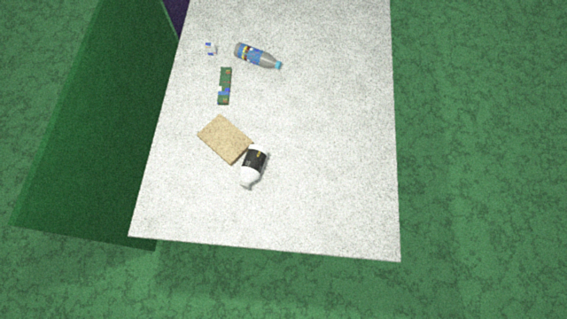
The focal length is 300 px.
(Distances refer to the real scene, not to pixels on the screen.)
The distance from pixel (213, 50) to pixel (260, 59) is 19.3 centimeters.
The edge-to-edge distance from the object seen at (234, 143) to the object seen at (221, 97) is 4.5 centimeters.
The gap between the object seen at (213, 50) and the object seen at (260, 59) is 7.3 centimeters.
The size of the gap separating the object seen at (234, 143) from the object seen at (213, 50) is 26.7 centimeters.
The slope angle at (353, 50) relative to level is 0 deg.
